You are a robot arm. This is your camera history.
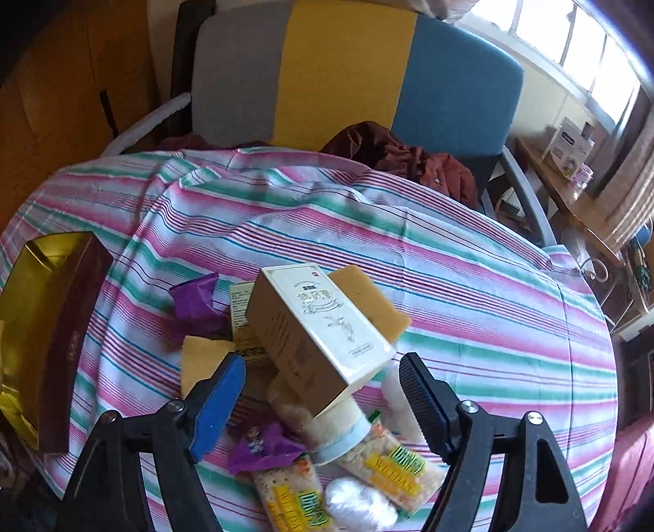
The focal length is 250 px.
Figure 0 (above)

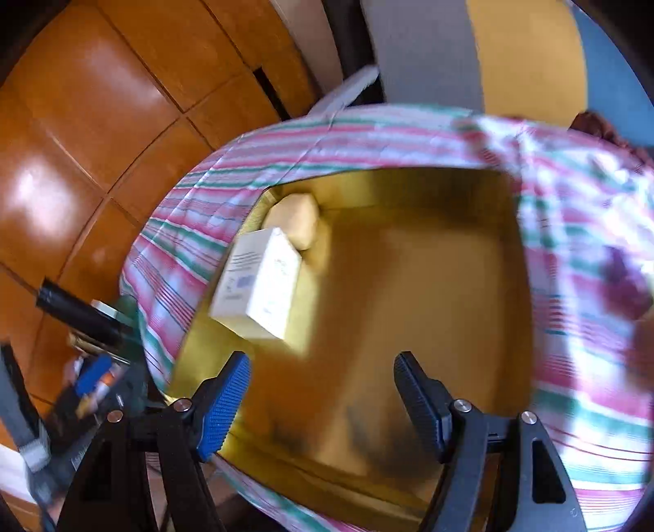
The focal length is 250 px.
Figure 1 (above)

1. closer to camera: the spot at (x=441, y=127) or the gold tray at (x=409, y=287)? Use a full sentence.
When the spot at (x=441, y=127) and the gold tray at (x=409, y=287) are compared by distance to the camera, the closer is the gold tray at (x=409, y=287).
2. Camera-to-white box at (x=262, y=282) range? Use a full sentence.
Looking through the camera, the white box at (x=262, y=282) is about 22 centimeters away.
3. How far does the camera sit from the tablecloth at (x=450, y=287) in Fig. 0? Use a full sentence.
The camera sees the tablecloth at (x=450, y=287) in Fig. 0 at a depth of 28 centimeters.
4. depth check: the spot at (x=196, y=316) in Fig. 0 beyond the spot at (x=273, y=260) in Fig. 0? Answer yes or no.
no
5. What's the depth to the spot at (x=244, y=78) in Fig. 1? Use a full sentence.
The distance between the lens and the spot at (x=244, y=78) in Fig. 1 is 74 centimeters.
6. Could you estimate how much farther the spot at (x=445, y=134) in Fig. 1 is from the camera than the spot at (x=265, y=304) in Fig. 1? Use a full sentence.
Relative to the spot at (x=265, y=304) in Fig. 1, the spot at (x=445, y=134) in Fig. 1 is further back by 7 centimeters.
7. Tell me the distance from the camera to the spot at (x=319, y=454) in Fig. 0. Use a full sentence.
The photo places the spot at (x=319, y=454) in Fig. 0 at a depth of 15 centimeters.
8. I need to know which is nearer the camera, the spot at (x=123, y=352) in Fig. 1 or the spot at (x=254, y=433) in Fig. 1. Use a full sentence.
The nearer to the camera, of the spot at (x=123, y=352) in Fig. 1 and the spot at (x=254, y=433) in Fig. 1, is the spot at (x=254, y=433) in Fig. 1.
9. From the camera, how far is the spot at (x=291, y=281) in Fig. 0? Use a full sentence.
In camera coordinates, the spot at (x=291, y=281) in Fig. 0 has a depth of 17 centimeters.
